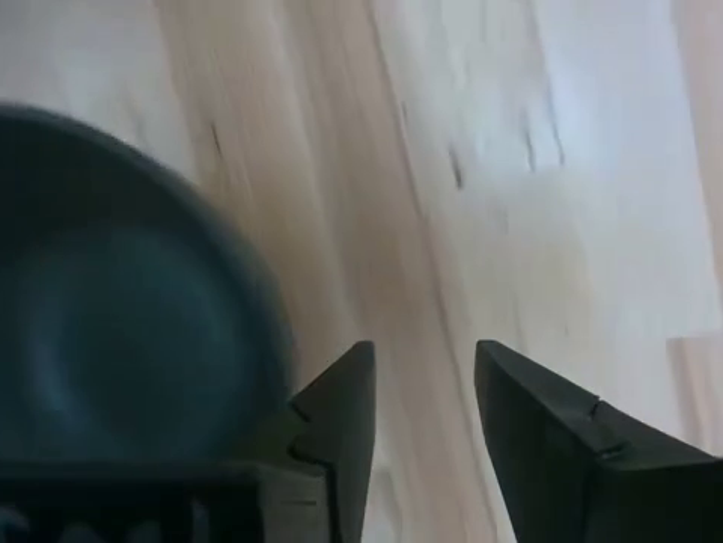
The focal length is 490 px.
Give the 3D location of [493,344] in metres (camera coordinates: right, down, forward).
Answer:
(0.029, 0.016, 0.106)

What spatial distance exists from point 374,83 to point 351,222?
1.96 inches

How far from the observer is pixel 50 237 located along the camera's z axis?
18.4 cm

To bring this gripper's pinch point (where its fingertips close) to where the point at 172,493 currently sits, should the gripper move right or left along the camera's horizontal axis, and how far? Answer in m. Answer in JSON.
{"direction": "left", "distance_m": 0.028}

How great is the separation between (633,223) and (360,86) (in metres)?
0.11

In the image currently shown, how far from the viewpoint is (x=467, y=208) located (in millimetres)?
176

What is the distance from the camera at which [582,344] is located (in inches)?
6.94

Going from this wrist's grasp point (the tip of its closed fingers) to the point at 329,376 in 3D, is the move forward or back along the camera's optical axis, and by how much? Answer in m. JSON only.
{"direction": "back", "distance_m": 0.023}

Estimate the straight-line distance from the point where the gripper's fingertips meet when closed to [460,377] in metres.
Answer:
0.08

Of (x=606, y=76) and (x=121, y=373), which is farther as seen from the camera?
(x=121, y=373)

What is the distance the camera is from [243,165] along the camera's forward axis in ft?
0.60

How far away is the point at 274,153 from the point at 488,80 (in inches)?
3.17

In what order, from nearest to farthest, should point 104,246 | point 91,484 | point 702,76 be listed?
1. point 91,484
2. point 702,76
3. point 104,246

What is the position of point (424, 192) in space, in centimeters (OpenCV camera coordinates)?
(2.3, -2.9, 17.7)

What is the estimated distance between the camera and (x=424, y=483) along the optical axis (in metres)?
0.19

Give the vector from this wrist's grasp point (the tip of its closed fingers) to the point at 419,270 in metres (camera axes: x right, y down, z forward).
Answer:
(0.007, -0.019, 0.072)

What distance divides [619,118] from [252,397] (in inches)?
6.65

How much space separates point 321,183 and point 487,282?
0.232 ft

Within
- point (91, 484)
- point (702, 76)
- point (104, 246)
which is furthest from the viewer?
point (104, 246)

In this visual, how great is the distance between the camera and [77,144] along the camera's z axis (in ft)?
0.57

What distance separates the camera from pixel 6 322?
0.19m

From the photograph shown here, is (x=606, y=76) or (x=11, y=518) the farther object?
(x=606, y=76)

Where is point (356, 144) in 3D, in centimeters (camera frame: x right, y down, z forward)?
(-0.2, -4.6, 17.8)

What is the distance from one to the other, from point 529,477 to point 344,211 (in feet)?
0.39

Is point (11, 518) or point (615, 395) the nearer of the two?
point (11, 518)

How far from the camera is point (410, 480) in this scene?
190mm

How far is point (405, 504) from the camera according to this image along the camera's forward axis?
192 mm
